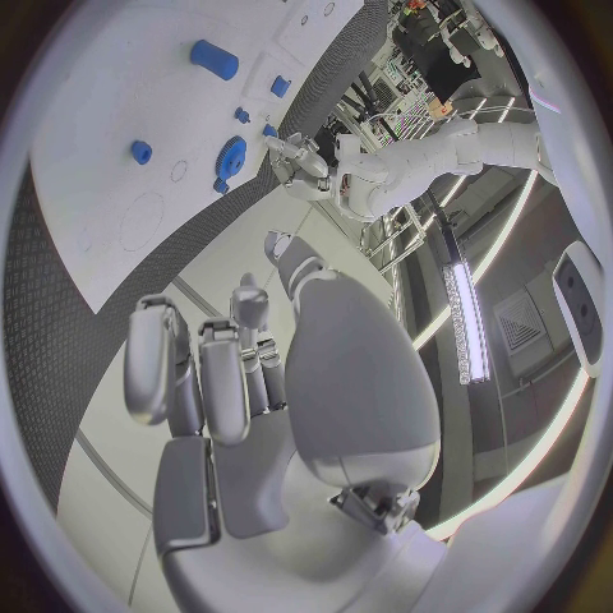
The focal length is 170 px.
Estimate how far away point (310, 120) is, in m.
0.418
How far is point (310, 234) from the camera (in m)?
1.354
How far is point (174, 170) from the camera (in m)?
0.144
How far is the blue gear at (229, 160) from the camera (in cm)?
22.7
